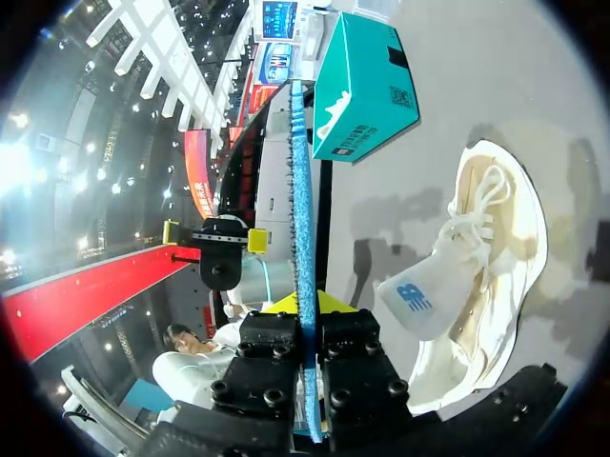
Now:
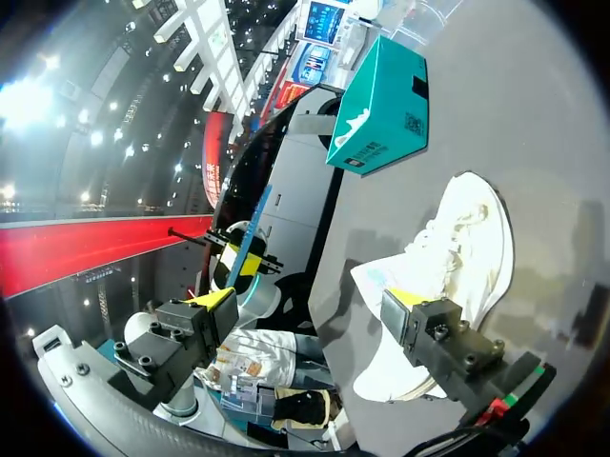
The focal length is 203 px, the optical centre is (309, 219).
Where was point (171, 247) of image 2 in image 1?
[178, 272]
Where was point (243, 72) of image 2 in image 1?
[210, 86]
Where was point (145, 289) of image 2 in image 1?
[162, 320]
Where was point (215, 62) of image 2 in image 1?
[181, 82]
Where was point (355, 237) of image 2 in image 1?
[361, 229]
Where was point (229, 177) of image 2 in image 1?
[218, 191]
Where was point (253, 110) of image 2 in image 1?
[228, 121]
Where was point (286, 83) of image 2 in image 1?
[255, 87]
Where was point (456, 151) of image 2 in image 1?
[454, 118]
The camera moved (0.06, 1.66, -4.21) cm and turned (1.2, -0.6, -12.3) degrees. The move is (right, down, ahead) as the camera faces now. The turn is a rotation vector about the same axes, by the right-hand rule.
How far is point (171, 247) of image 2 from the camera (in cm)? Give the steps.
Same point in image 1: (178, 272)
Lens distortion: too large to triangulate
Estimated depth ~ 548.6 cm
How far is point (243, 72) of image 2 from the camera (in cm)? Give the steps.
Same point in image 1: (210, 86)
Lens distortion: too large to triangulate
Estimated depth ~ 567.8 cm
